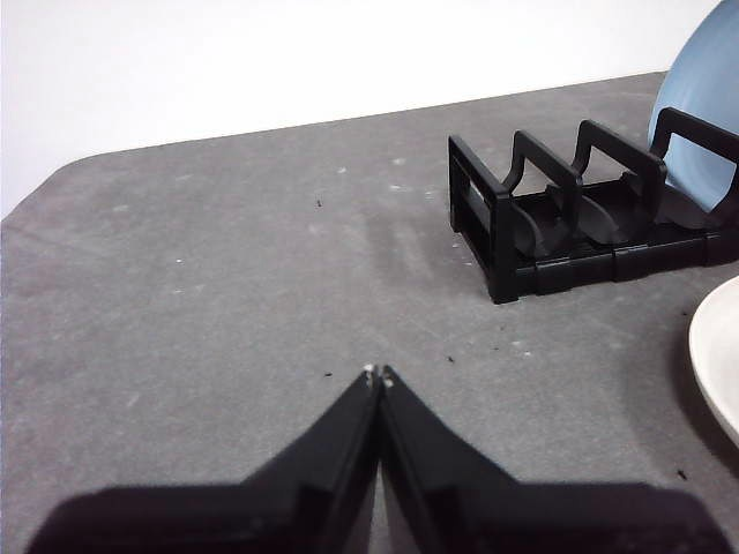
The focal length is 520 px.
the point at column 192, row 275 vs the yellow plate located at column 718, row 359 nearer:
yellow plate located at column 718, row 359
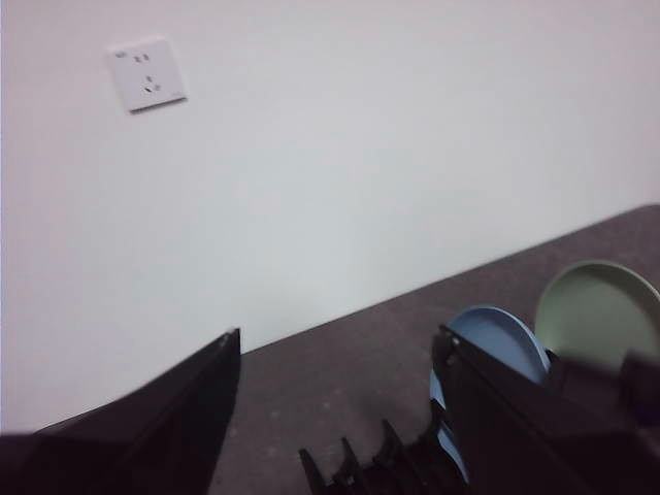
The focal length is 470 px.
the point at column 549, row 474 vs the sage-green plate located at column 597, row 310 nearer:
point at column 549, row 474
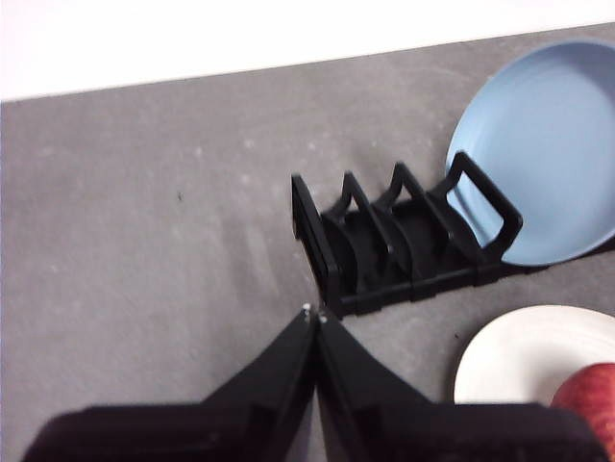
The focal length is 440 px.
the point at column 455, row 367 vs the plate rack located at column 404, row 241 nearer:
point at column 455, row 367
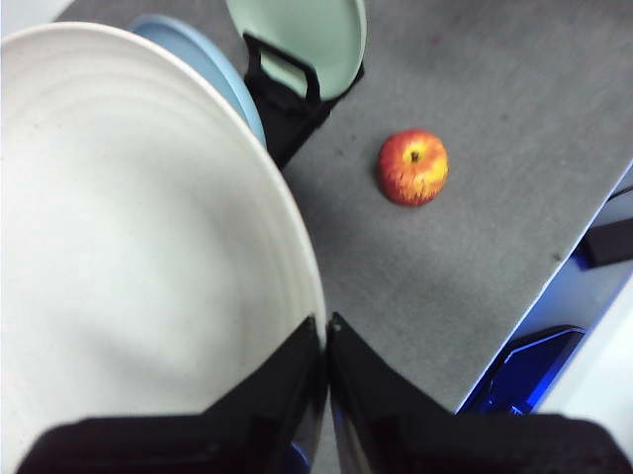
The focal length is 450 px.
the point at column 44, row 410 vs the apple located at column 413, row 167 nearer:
point at column 44, row 410
